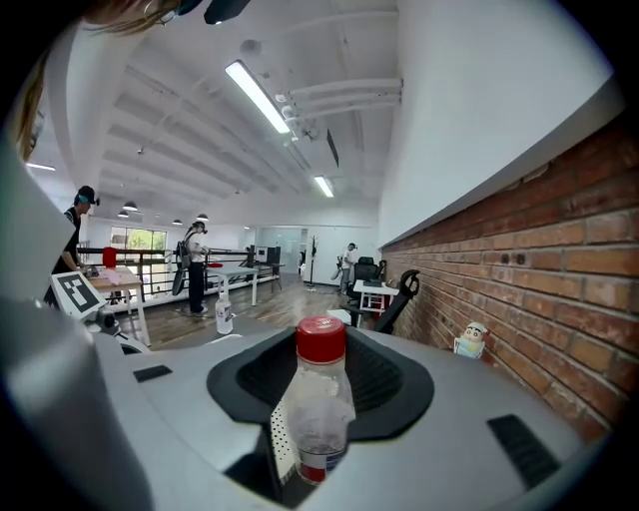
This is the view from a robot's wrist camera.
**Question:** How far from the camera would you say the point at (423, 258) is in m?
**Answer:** 1.13 meters

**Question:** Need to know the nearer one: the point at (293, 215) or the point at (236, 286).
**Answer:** the point at (236, 286)

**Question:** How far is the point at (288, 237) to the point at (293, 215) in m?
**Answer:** 0.85 meters

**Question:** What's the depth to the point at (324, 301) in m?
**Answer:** 3.58 meters

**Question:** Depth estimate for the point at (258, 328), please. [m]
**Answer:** 0.71 meters

